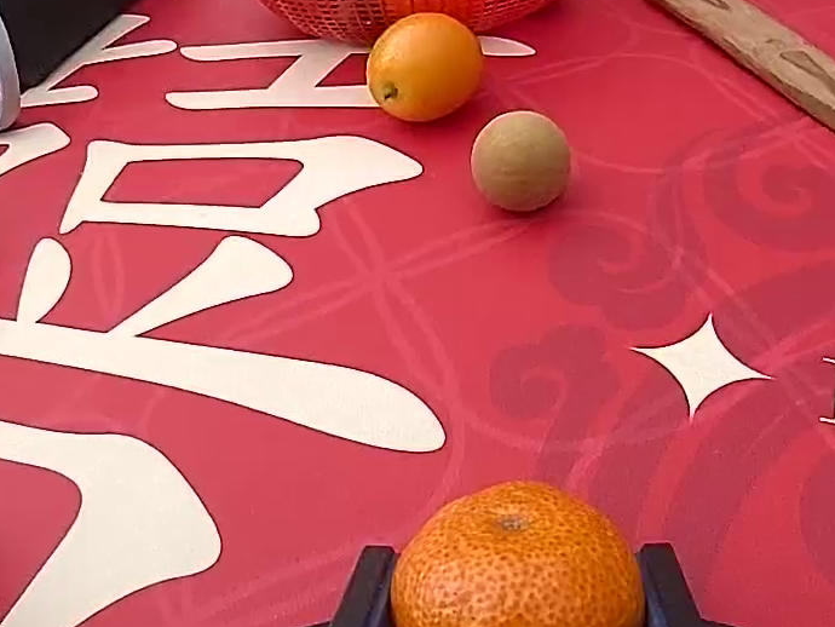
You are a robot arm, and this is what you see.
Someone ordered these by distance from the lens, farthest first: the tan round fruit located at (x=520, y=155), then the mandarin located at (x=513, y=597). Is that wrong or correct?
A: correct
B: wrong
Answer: A
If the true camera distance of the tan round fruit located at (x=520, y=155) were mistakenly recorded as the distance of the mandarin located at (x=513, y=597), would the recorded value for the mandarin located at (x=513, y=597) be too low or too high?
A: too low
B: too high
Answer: B
